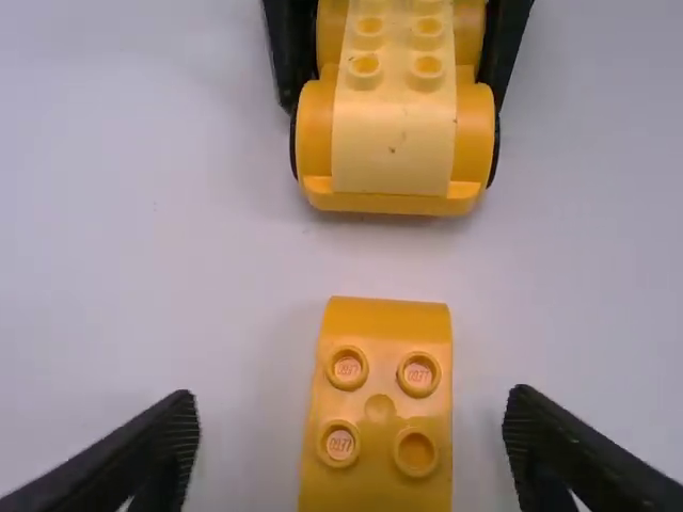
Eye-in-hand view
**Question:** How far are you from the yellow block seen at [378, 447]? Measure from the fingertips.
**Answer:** Distance from the claw tips to the yellow block seen at [378, 447] is estimated at 0.5 in.

